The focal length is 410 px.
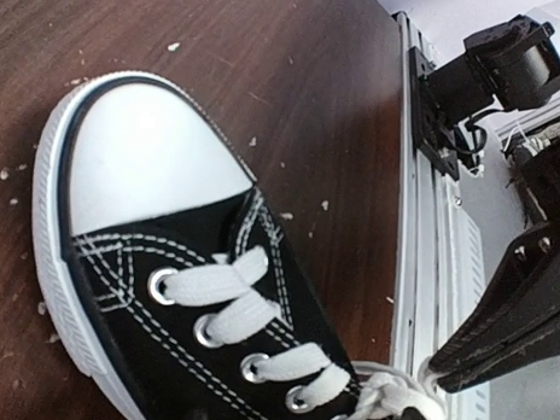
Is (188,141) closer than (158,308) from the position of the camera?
No

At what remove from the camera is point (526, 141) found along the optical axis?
0.612m

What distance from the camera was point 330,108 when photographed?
10.65 inches

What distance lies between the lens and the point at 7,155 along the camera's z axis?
0.117 metres

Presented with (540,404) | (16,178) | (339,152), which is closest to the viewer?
(16,178)

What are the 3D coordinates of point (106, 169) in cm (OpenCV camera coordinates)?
(-4.6, -1.1, 10.1)

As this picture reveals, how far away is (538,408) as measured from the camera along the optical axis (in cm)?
33.6

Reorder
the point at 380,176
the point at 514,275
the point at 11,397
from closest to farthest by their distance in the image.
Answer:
the point at 11,397, the point at 514,275, the point at 380,176

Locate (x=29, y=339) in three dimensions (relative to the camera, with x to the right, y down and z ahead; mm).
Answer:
(-75, 38, 101)

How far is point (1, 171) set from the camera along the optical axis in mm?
113

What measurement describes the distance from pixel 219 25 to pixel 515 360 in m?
0.225

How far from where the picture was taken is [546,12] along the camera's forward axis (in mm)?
295

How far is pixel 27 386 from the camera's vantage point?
3.74 inches

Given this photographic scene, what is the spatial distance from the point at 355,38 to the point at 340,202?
0.679 feet

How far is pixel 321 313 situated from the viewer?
0.490 feet

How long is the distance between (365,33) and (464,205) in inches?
7.93

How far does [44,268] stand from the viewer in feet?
0.321

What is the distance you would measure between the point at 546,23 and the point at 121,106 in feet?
1.186

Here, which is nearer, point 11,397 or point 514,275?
point 11,397

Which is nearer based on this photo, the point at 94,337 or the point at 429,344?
the point at 94,337

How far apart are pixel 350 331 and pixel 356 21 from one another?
1.057ft

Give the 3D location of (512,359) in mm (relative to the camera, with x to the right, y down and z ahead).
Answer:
(77, 50, 114)

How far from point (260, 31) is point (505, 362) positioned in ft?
0.764
